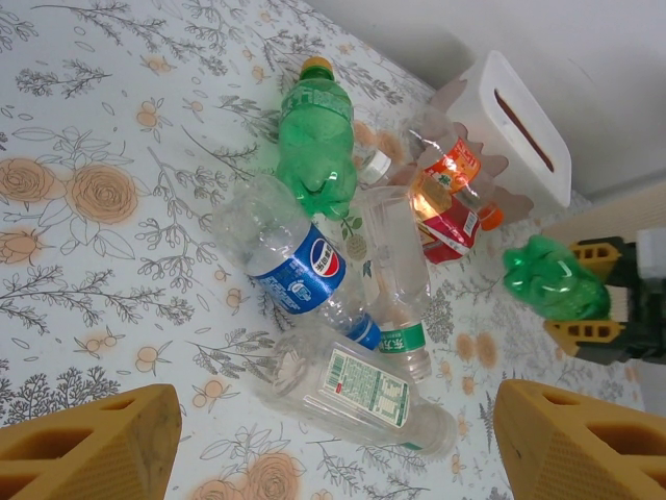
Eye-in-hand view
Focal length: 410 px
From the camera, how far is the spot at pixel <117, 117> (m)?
0.274 meters
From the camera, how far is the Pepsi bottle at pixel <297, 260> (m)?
0.263 meters
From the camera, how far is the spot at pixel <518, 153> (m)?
0.441 meters
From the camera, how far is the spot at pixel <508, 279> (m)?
0.371 meters
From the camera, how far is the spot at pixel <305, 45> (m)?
0.409 meters
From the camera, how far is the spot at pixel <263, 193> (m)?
0.255 meters
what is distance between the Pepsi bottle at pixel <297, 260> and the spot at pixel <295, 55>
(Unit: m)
0.237 meters
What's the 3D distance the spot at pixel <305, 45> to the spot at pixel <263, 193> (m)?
0.230 meters
